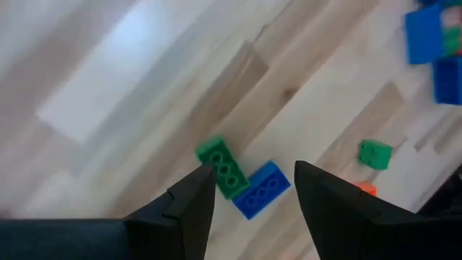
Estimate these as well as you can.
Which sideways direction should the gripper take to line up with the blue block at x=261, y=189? right
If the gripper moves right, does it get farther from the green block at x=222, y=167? yes
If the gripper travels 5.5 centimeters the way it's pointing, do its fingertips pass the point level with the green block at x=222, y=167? no
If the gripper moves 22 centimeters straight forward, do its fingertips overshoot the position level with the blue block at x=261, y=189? yes
